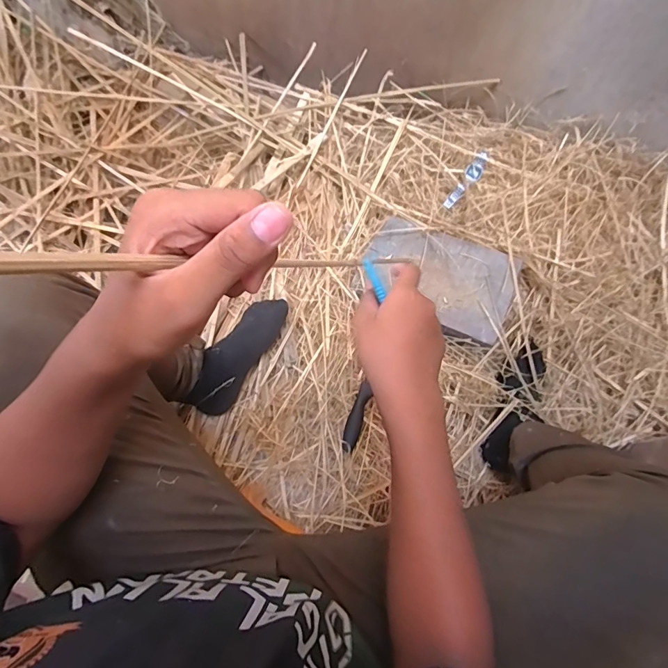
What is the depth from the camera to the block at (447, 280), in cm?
79.9
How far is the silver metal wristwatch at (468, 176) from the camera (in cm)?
88.1
